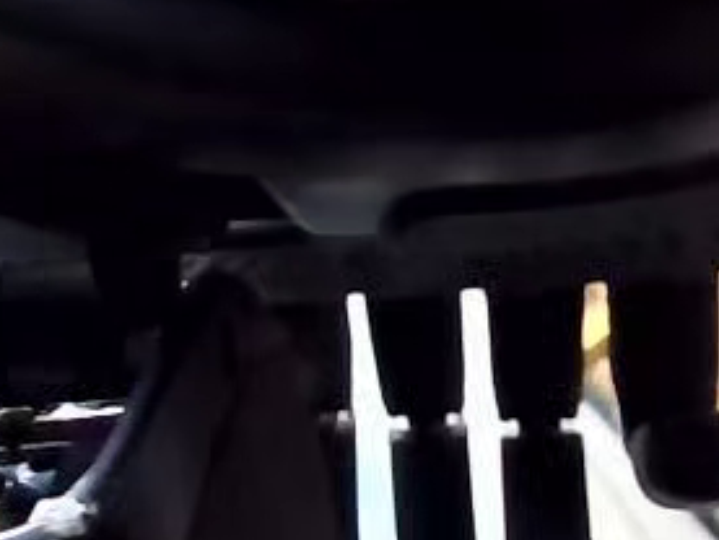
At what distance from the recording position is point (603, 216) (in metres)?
0.065

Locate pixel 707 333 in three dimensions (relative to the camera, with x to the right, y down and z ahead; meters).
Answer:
(0.056, 0.010, 0.123)

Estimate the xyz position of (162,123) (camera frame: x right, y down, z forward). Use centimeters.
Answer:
(-1.3, -1.0, 5.6)

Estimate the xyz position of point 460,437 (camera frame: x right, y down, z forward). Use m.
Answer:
(0.017, 0.029, 0.131)

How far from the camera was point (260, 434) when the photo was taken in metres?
0.068

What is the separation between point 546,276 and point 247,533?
4.3cm

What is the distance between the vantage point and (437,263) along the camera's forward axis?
3.28 inches

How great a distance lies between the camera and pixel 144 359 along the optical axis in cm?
6.6

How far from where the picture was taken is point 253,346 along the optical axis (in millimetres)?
70

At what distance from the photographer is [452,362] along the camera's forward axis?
12.9 centimetres

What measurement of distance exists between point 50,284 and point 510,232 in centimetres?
3.9

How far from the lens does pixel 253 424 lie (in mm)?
67

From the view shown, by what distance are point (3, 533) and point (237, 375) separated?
0.88 inches

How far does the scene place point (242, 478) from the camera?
6.3 cm

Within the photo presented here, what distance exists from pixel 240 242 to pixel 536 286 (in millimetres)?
32

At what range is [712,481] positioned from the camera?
4.74 inches
